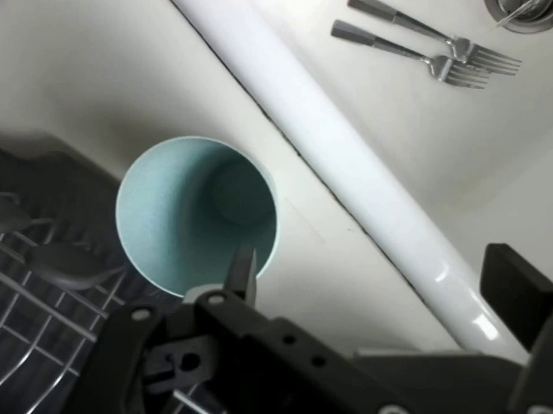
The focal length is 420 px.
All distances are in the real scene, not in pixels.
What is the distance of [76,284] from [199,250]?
0.08 metres

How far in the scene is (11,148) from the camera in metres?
0.36

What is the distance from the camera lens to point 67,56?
34.9cm

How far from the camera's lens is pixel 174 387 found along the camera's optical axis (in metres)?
0.12

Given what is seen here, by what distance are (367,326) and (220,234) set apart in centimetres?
14.7

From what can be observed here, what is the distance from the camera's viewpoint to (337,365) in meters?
0.08

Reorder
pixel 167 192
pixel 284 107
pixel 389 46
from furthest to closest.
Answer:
pixel 389 46
pixel 284 107
pixel 167 192

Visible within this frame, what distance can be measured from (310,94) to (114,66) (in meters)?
0.16

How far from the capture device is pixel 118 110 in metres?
0.35

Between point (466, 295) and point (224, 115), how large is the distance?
0.24m

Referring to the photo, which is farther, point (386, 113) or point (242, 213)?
point (386, 113)

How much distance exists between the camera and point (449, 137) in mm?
497

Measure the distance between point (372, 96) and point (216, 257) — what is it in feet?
1.02

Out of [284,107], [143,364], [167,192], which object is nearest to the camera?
[143,364]

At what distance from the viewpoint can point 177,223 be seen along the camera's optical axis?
0.925 feet

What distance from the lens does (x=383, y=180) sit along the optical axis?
1.067 ft

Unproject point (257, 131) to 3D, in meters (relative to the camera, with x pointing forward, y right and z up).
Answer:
(0.340, -0.015, 0.060)

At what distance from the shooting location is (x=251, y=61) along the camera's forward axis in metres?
0.32

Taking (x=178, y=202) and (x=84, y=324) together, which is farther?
(x=84, y=324)

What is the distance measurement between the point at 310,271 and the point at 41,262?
197 millimetres

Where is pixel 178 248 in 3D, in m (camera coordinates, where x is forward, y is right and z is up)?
(0.269, -0.062, -0.026)

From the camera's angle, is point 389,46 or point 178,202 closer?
point 178,202

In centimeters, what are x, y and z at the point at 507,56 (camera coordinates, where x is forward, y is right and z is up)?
(48.1, 26.7, 17.5)
